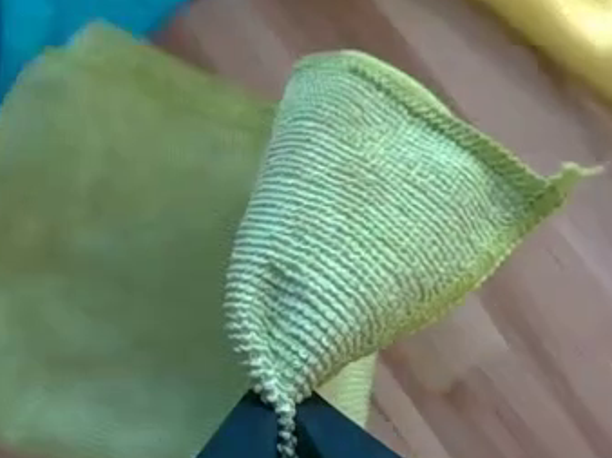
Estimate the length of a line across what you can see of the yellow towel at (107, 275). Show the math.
Physical span ≈ 15.1 cm
Opposite edges: (23, 449), (205, 75)
Span in the image = sqrt((205 - 23)^2 + (449 - 75)^2) = 416 px
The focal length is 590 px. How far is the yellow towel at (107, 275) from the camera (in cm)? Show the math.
Distance = focal length * physical span / span in the image = 590 * 15.1 / 416 = 21.4 cm
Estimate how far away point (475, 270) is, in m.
0.12
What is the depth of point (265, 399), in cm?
9.7
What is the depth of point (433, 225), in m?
0.11
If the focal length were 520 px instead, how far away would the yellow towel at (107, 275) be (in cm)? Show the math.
Distance = focal length * physical span / span in the image = 520 * 15.1 / 416 = 18.9 cm
